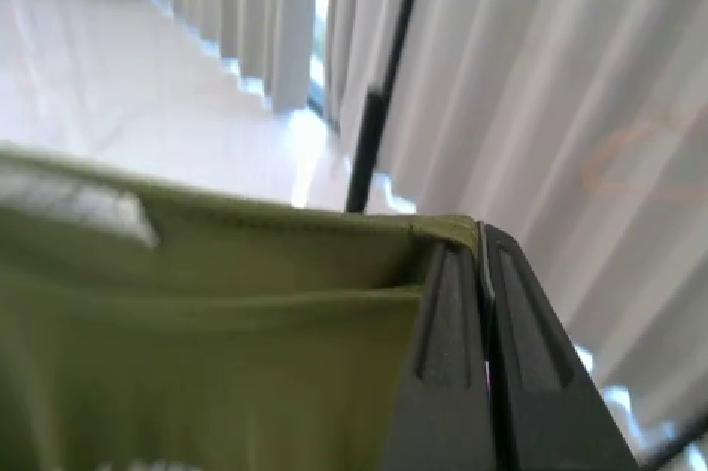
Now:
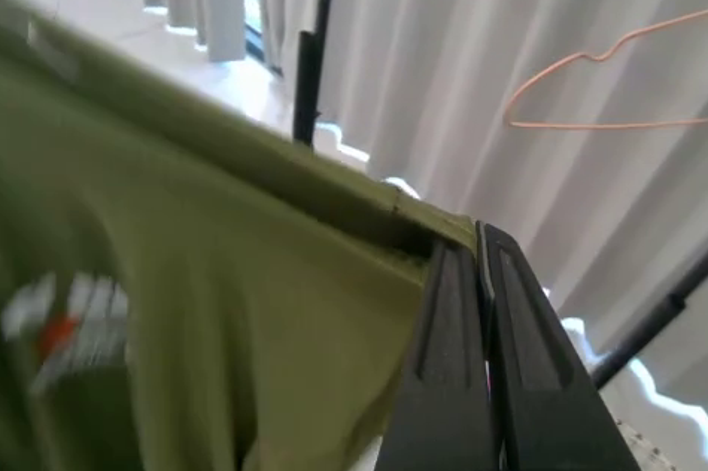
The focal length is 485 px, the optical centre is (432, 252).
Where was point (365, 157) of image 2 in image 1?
[413, 208]
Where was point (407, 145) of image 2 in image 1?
[456, 200]
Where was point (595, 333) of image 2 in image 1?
[643, 407]
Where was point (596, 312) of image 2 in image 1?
[647, 385]
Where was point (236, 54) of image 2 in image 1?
[298, 107]
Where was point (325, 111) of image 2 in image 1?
[378, 163]
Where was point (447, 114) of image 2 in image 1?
[499, 172]
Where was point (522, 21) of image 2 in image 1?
[580, 86]
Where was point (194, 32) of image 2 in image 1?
[261, 82]
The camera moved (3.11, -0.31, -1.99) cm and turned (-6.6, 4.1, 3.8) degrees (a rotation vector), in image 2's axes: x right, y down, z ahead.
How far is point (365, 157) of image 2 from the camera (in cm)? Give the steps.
In image 1: (413, 208)
Lens distortion: small
With the camera's turn undone = (413, 208) rotated by (6.6, -4.1, -3.8) degrees = (373, 153)
Parallax in x = 373 − 365 = 8 px, too small to triangulate
Depth by eye ≈ 182.1 cm
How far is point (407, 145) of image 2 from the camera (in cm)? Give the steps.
In image 1: (456, 200)
Lens distortion: small
With the camera's turn undone = (456, 200) rotated by (6.6, -4.1, -3.8) degrees = (416, 142)
Parallax in x = 416 − 407 = 9 px, too small to triangulate
Depth by eye ≈ 171.2 cm
